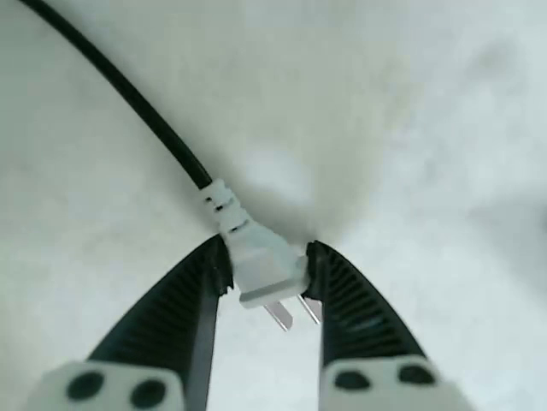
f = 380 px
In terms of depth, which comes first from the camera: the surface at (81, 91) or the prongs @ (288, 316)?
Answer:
the surface at (81, 91)
